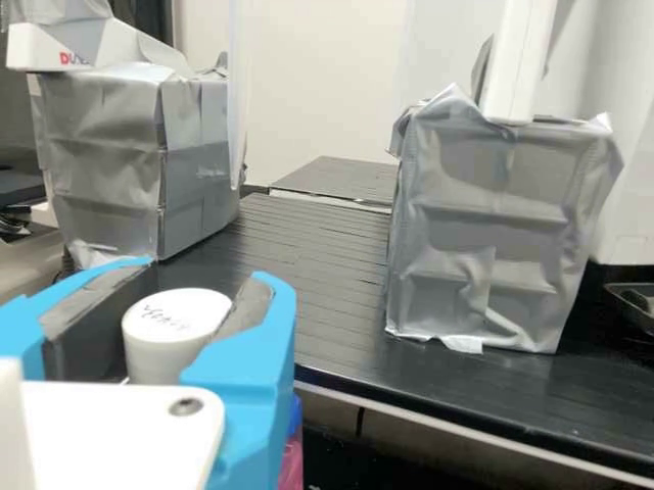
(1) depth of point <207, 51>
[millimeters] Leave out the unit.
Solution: 1052
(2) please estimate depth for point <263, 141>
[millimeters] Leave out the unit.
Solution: 1058
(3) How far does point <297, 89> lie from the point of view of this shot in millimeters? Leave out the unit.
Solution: 990
